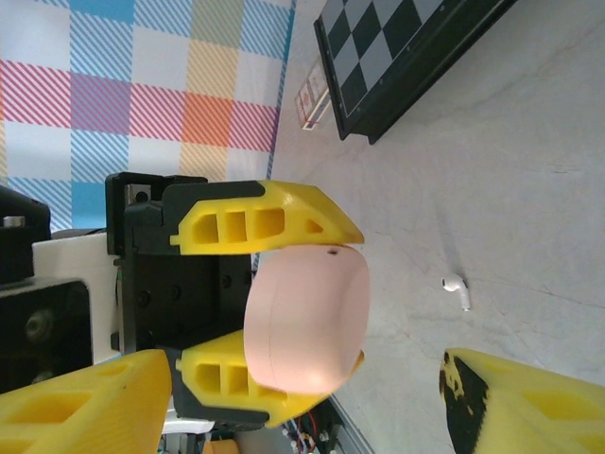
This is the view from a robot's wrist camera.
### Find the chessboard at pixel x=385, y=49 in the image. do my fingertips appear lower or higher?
In the image, the fingertips appear lower than the chessboard at pixel x=385, y=49.

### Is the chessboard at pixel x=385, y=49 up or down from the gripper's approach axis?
It's up.

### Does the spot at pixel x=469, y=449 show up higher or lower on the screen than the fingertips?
In the photo, the spot at pixel x=469, y=449 appears lower than the fingertips.

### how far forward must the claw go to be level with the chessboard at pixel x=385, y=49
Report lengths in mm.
Roughly 313 mm ahead of the tips.

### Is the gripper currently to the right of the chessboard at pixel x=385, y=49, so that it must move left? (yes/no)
No

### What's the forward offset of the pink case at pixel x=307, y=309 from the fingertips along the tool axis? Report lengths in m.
0.012 m.

